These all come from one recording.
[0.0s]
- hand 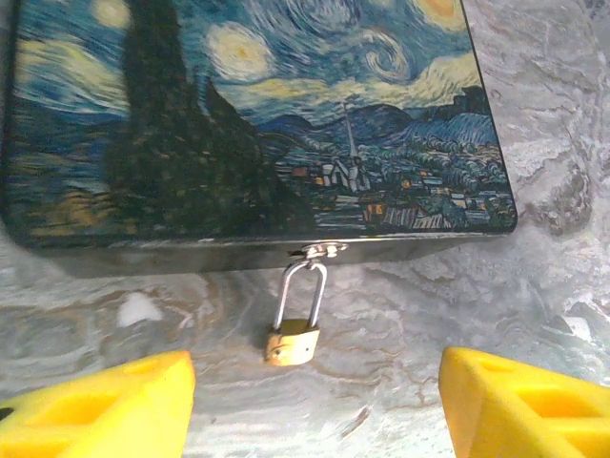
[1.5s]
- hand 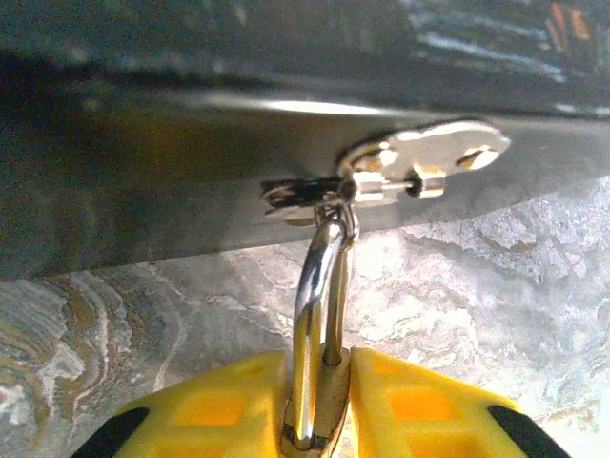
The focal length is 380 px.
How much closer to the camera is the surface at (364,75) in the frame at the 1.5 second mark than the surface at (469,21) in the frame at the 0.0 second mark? 0.360 meters
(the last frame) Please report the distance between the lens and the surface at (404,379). 0.072 meters
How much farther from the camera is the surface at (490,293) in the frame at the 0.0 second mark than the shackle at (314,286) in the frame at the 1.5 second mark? 0.247 meters
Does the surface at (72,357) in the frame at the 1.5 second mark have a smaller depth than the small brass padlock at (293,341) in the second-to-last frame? yes
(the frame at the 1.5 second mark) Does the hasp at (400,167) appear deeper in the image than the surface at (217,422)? no
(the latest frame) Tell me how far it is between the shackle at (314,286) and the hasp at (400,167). 0.023 meters
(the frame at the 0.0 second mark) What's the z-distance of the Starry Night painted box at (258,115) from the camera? 0.166 meters
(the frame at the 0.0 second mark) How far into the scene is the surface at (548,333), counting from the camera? 0.317 meters
